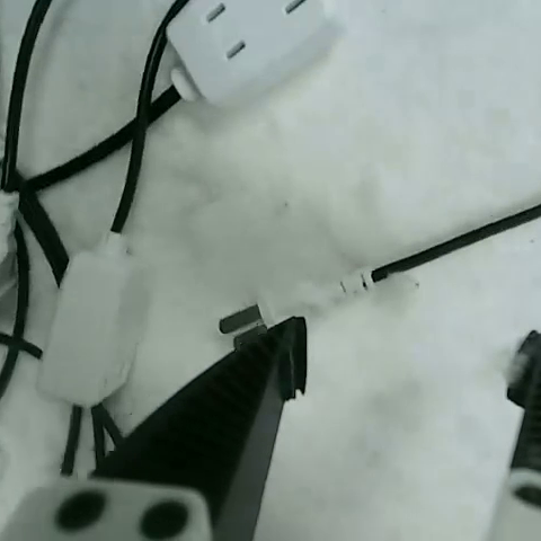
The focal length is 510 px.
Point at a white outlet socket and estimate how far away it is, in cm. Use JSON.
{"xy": [251, 34], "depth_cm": 14.8}
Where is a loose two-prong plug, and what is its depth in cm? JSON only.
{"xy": [319, 292], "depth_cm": 17.8}
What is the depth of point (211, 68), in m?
0.153
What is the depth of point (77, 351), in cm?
16.3
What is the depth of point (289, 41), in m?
0.147
